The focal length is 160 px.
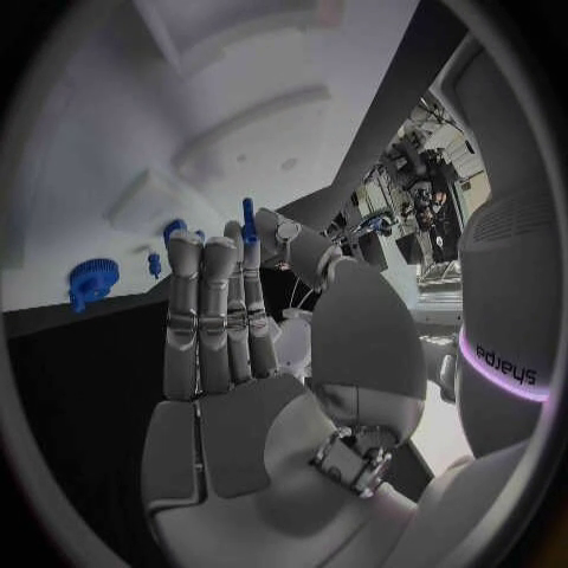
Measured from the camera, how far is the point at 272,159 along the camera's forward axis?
0.13 meters

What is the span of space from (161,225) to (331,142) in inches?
7.14

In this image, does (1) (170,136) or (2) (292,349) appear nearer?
(1) (170,136)

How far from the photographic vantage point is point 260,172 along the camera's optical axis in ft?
0.45

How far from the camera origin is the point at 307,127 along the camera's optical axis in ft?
0.35

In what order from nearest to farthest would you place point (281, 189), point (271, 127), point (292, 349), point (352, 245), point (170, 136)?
point (170, 136) → point (271, 127) → point (281, 189) → point (292, 349) → point (352, 245)

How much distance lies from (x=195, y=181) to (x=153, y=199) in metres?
0.04

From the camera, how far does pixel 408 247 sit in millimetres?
2297

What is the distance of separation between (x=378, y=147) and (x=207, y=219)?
0.24 m

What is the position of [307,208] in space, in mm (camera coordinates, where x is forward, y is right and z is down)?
(300, 54, -118)

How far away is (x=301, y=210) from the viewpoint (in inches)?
11.45

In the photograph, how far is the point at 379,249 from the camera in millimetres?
1186

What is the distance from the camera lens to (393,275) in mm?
2864

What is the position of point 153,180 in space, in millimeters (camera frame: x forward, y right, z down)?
(79, -86, -56)

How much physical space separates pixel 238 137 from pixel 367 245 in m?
1.38

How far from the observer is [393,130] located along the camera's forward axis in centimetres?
14.2

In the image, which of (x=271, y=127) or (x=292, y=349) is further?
(x=292, y=349)
